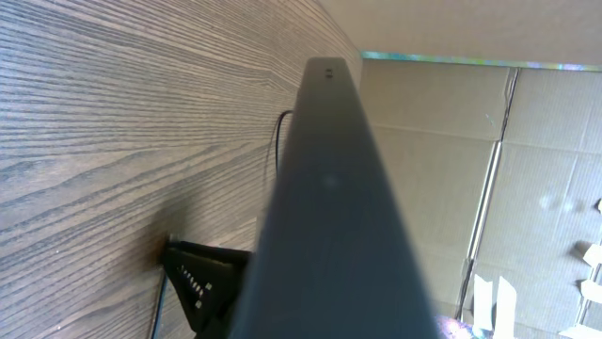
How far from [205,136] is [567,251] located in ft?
3.526

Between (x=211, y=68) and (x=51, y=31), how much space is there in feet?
0.502

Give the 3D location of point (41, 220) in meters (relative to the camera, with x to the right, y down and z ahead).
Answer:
(-0.169, 0.033, 0.196)

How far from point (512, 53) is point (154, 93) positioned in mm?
881

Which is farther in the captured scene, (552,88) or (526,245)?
(526,245)

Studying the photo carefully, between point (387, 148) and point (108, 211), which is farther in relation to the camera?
point (387, 148)

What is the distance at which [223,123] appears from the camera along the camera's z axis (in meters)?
0.362

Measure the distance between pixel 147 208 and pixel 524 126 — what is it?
100.5 centimetres

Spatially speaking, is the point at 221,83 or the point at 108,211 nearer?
the point at 108,211

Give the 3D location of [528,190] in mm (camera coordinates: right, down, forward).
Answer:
(671, 60, 897)

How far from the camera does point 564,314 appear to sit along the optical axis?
90.8 cm

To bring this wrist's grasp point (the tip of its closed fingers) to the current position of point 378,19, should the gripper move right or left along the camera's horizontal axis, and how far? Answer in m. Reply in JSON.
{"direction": "right", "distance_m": 0.162}

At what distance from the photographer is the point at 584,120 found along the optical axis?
827 millimetres

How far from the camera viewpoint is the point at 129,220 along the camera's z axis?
0.850ft

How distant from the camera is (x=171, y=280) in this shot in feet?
0.954

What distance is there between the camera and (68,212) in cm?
21.1

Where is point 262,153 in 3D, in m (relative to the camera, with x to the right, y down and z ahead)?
(-0.059, -0.025, 0.466)

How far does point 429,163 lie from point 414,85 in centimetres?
25.6

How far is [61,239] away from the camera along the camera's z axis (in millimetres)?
210

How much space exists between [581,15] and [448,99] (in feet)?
1.386

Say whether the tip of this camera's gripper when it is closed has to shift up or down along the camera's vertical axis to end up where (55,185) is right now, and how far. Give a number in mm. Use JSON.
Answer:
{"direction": "up", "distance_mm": 24}

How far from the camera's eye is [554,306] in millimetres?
915

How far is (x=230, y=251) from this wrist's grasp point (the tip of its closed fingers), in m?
0.236

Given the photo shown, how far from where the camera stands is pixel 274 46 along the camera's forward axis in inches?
17.44

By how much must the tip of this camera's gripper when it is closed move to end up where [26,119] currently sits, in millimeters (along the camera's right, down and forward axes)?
(-163, -64, 85)

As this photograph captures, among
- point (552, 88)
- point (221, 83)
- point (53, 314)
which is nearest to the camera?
point (53, 314)

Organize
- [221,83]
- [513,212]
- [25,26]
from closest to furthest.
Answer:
1. [25,26]
2. [221,83]
3. [513,212]
